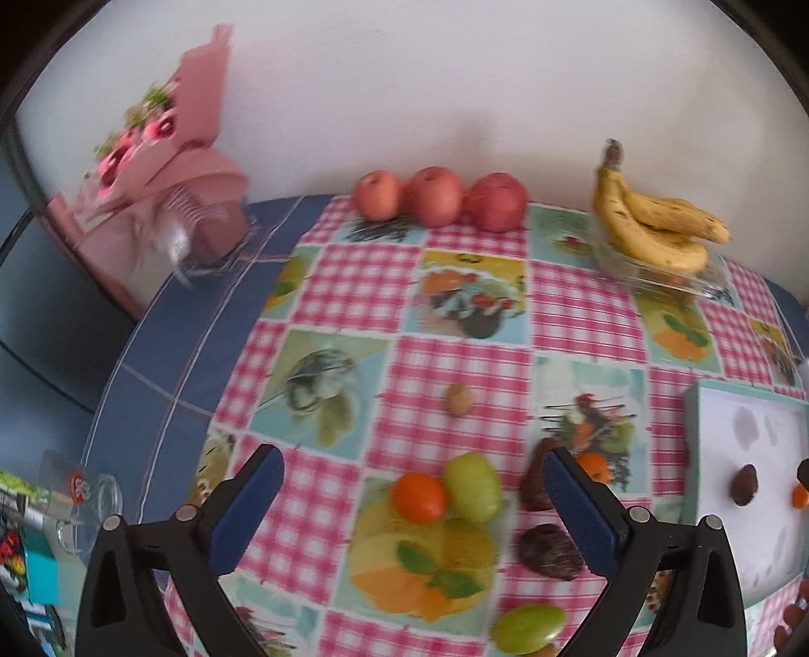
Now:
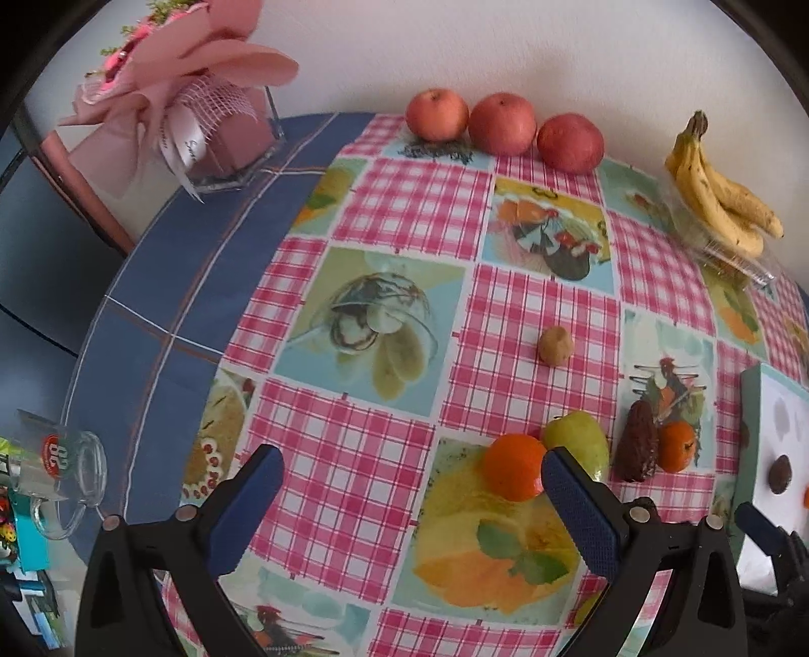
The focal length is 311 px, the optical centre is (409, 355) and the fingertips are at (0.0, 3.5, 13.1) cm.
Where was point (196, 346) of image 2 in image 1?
[193, 408]
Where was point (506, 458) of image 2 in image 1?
[408, 492]
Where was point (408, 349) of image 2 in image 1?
[343, 409]
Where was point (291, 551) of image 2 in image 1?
[261, 562]
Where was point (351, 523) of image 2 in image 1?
[303, 541]
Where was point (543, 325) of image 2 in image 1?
[453, 381]
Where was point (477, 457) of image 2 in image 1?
[393, 491]
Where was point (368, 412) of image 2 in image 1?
[314, 458]
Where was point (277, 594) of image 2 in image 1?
[250, 597]
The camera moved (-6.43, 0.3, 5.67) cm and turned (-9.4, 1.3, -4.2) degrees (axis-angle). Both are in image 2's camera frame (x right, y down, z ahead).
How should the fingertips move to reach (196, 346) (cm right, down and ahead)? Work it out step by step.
Match in image 1: (193, 408)
Lens distortion: too large to triangulate
Estimated depth ≈ 22.1 cm
Right of the camera ≈ -18.2 cm
Down from the camera ≈ -0.8 cm
Offset = (right, down, depth) − fingertips = (-18.2, -0.8, 22.1) − (0.0, 3.5, 13.1) = (-18.2, -4.3, 9.0) cm
Between the fingers? no
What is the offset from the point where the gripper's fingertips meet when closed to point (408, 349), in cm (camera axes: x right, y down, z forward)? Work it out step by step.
Match in image 1: (343, 409)
Lens distortion: small
With the camera's turn undone = (343, 409) rotated by (9.4, -1.3, 4.2) degrees = (335, 352)
Parallax in x = 335 − 408 = -73 px
Pixels from centre = 335 − 409 = -74 px
Depth = (focal length × move right − pixels from centre × move ahead) ÷ parallax = (311 × (-6.43) − (-74) × 5.67) ÷ (-73) = (-1999.73 − (-419.58)) ÷ (-73) = -1580.15 ÷ (-73) = 21.6 cm
Right of the camera = (x − centre x) × depth ÷ focal length = (408 − 409) × 21.6 ÷ 311 = -0.1 cm
Down from the camera = (y − centre y) × depth ÷ focal length = (349 − 355) × 21.6 ÷ 311 = -0.4 cm
Offset = (right, down, depth) − fingertips = (-0.1, -0.4, 21.6) − (0.0, 3.5, 13.1) = (-0.1, -3.9, 8.5) cm
Between the fingers? no
